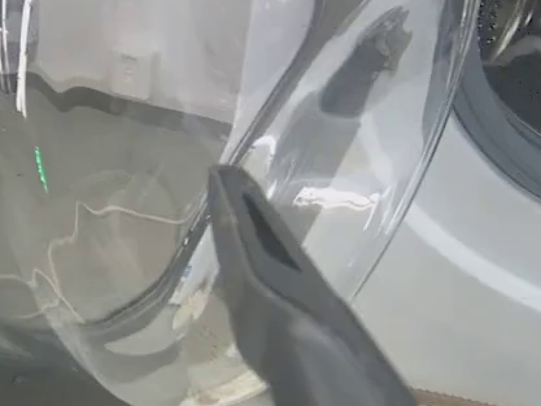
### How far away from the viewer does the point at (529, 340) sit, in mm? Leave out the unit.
607

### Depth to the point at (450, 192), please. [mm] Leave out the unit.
580

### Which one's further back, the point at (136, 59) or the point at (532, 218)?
point at (532, 218)

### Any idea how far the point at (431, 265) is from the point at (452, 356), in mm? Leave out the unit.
96

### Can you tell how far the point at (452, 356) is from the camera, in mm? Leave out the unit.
639

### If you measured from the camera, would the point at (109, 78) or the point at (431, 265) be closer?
point at (109, 78)

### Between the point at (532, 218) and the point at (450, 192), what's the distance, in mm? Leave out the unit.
61

